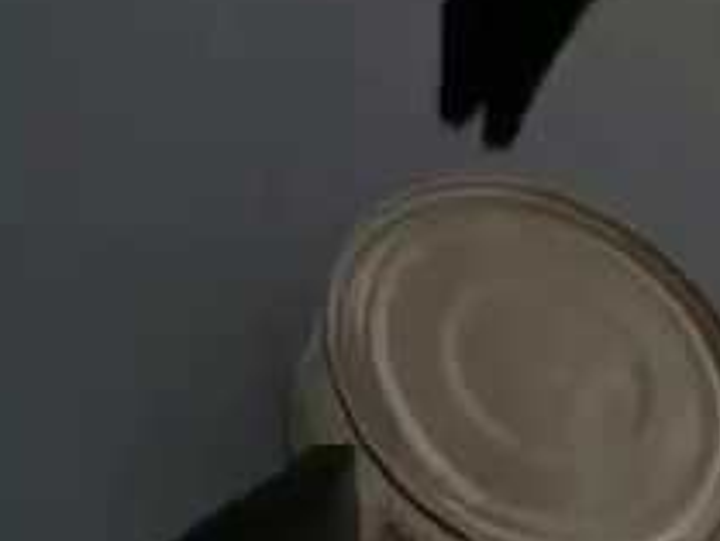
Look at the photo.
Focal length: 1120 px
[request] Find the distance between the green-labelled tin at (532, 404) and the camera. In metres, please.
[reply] Approximately 0.177 m.
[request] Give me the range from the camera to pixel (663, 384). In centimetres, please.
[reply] That's 18.7 cm.
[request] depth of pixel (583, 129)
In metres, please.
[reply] Maybe 0.299 m.
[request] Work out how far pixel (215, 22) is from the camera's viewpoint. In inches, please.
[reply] It's about 11.0 in away.
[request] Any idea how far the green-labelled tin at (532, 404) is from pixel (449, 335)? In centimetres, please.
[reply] Close to 1.7 cm.
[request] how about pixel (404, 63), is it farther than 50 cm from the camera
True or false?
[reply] False.
